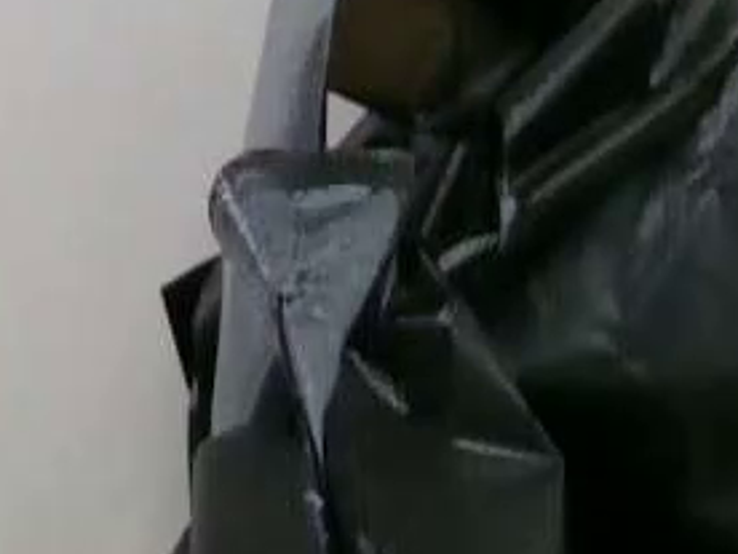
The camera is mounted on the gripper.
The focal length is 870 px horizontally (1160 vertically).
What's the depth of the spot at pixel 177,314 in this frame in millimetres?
I'd estimate 363 millimeters.
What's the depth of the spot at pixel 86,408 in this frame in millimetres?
I'd estimate 413 millimeters.
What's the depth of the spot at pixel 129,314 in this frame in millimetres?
I'd estimate 404 millimeters.
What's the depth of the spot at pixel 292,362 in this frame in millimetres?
I'd estimate 108 millimeters.
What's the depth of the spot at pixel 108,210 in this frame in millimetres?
I'd estimate 402 millimeters.
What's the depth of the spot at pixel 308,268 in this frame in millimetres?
I'd estimate 111 millimeters.
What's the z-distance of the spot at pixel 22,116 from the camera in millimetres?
The spot at pixel 22,116 sits about 407 millimeters away.
